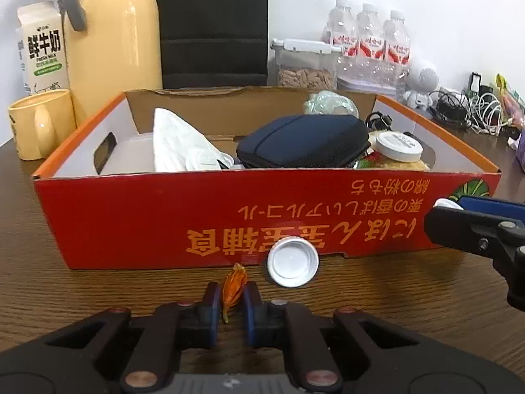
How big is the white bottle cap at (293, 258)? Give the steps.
True span ≈ 3.0 cm
Endpoints: (287, 287), (298, 236)
Span in the image = √((298 - 287)² + (287 - 236)²) = 52 px
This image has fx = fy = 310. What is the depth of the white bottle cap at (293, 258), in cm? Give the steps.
Depth = focal length × true span / span in the image = 310 × 3.0 / 52 = 17.9 cm
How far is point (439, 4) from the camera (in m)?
0.466
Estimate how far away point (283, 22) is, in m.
0.527
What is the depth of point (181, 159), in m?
0.220
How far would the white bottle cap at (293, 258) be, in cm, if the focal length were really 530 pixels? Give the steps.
Depth = focal length × true span / span in the image = 530 × 3.0 / 52 = 30.6 cm
